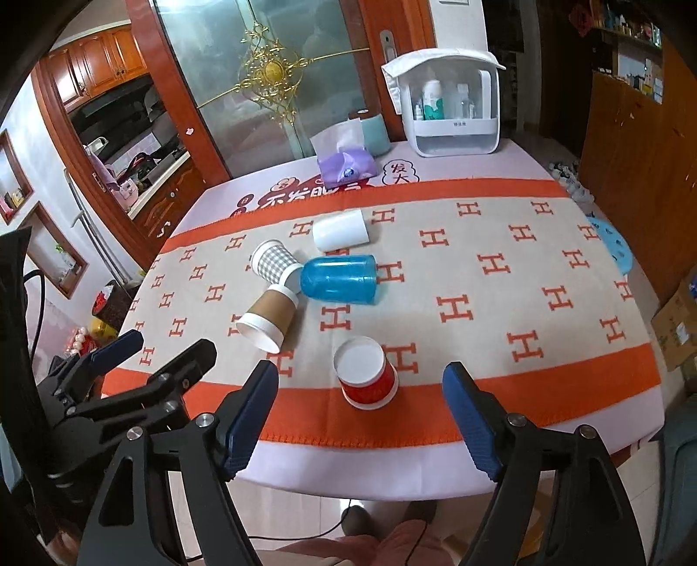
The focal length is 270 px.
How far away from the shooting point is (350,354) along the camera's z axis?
0.276 m

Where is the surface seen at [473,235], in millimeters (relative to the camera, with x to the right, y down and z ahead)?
(205, -114, 442)

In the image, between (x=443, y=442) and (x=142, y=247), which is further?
(x=142, y=247)

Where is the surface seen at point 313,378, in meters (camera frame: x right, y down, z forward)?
(-0.063, 0.108, 0.348)

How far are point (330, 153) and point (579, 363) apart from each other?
2.194 ft

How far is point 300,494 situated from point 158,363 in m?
0.813

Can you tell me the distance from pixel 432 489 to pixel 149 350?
0.591 m

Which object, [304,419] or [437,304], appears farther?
[437,304]

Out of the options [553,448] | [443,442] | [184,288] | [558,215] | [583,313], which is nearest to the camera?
[553,448]

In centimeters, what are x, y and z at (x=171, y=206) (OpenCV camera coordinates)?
(-129.6, -63.4, 142.6)

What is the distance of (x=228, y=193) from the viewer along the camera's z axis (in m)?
0.788

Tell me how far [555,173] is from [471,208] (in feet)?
6.874

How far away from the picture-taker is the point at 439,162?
24.45 inches

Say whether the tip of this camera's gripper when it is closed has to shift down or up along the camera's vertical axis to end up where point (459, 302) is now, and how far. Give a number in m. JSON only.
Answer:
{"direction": "up", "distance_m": 0.031}

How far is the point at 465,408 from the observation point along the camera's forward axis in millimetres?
94

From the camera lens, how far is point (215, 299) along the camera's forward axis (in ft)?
1.574

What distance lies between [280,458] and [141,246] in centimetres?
154.5

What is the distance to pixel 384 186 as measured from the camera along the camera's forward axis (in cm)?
58.8

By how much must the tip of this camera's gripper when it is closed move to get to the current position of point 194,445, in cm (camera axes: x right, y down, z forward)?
(-5.4, 1.1, -6.5)

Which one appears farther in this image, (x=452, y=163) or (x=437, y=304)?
(x=452, y=163)

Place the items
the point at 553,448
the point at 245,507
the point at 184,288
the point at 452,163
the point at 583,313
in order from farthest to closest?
the point at 245,507
the point at 452,163
the point at 184,288
the point at 583,313
the point at 553,448

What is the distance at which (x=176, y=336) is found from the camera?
447mm

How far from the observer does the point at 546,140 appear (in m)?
2.200

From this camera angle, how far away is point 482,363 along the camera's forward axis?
311 millimetres

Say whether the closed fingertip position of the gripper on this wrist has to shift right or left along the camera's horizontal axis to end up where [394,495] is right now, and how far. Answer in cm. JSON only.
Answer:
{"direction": "right", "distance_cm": 3.9}

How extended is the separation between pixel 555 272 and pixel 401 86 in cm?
54.9

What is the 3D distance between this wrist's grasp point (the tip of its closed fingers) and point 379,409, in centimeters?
20.4
